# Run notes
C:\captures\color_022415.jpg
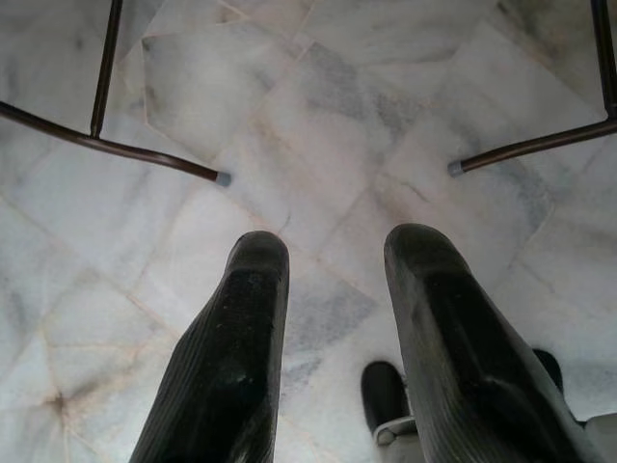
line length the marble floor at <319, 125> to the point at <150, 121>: 35.9 cm
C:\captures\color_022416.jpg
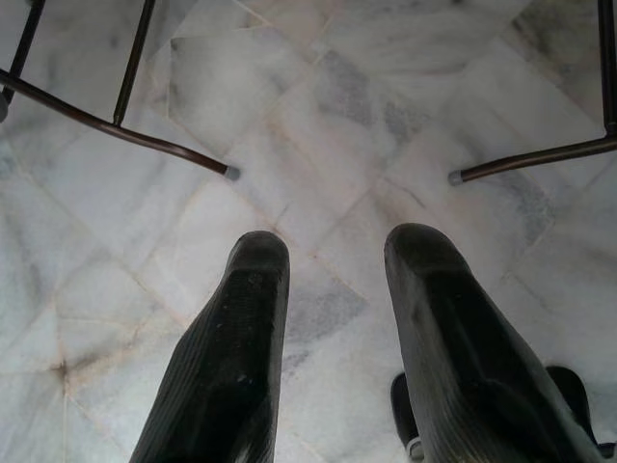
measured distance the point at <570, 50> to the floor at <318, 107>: 55.9 cm
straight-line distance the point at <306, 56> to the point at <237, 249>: 83.6 cm
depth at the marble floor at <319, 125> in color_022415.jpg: 76.5 cm
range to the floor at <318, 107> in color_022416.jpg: 81.6 cm
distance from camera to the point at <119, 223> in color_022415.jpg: 77.0 cm
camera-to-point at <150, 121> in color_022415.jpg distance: 81.7 cm
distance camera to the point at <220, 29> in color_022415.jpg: 85.3 cm
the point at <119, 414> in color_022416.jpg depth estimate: 71.4 cm
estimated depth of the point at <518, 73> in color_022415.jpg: 77.1 cm
